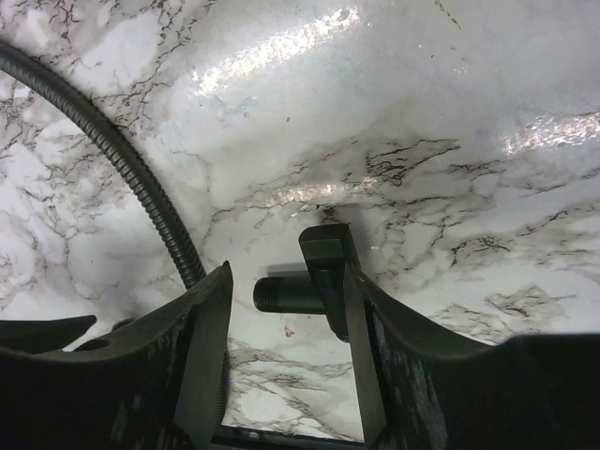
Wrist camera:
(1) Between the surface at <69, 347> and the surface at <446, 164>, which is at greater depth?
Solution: surface at <69, 347>
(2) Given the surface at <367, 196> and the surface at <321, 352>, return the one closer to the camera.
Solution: surface at <367, 196>
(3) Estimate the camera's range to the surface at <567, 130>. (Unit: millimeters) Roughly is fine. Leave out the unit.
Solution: 135
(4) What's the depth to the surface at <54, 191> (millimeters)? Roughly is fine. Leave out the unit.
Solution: 253
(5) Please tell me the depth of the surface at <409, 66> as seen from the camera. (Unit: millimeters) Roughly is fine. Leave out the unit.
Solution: 143
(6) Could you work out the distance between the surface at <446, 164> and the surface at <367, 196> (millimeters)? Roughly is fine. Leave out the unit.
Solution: 38
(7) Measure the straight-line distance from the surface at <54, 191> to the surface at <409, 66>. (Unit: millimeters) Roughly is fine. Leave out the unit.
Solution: 243
